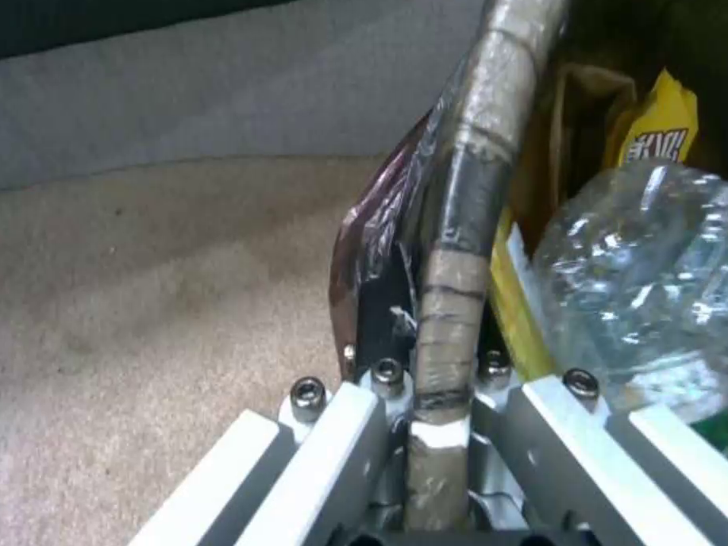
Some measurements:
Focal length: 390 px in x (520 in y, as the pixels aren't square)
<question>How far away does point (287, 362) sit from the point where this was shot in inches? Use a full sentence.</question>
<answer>The depth at point (287, 362) is 14.7 inches.</answer>
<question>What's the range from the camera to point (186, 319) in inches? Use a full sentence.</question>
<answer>Seen from the camera, point (186, 319) lies at a depth of 15.5 inches.</answer>
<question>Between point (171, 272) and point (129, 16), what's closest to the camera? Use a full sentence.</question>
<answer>Between point (171, 272) and point (129, 16), the one that comes first in depth is point (129, 16).</answer>
